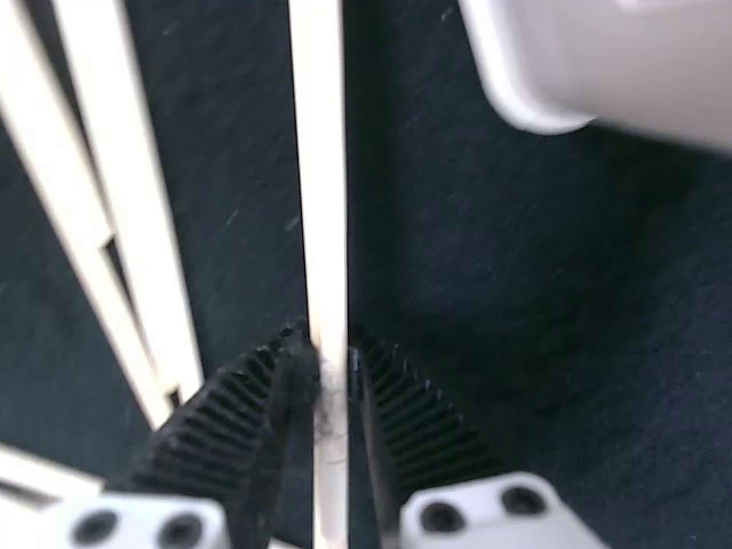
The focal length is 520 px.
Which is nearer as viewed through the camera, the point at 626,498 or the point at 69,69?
the point at 69,69

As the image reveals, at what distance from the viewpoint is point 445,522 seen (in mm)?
75

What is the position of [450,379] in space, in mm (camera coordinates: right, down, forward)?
(25, 32, 146)

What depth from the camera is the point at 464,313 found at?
0.139 metres

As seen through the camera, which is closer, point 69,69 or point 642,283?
point 69,69

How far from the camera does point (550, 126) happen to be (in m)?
0.122

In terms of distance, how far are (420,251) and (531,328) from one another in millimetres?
39

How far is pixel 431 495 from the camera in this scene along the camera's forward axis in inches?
2.96

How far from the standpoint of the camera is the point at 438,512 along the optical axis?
2.96 inches

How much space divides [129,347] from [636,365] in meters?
0.139

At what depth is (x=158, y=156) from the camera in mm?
119

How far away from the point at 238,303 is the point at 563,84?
0.089 meters

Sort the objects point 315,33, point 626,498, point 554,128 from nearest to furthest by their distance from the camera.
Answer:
point 315,33
point 554,128
point 626,498

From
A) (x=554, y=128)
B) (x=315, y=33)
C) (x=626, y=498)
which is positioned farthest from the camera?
(x=626, y=498)

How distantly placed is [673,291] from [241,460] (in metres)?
0.120

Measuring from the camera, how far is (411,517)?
0.239 ft

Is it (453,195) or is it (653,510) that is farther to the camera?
(653,510)

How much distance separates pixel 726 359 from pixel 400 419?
4.42 inches

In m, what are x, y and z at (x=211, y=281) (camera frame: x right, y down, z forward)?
(-0.037, 0.004, 0.131)

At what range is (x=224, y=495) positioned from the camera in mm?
81

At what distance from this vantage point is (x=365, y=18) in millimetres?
113

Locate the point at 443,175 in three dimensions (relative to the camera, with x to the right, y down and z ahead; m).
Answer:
(0.020, -0.022, 0.126)

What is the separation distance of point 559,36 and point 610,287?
0.074 meters
